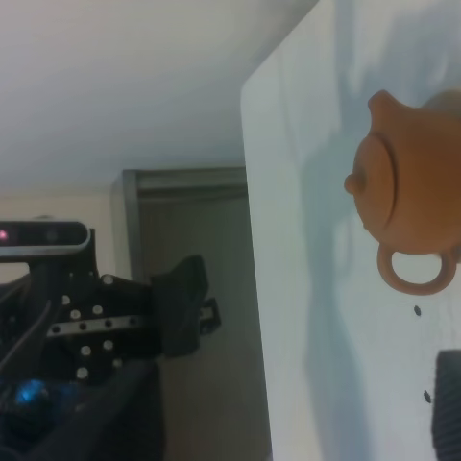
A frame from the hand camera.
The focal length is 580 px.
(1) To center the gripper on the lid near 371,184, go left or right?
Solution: right
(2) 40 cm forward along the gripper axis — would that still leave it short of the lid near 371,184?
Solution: Nope.
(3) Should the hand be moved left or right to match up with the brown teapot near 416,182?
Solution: right
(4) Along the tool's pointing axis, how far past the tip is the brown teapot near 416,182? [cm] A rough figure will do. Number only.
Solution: 21
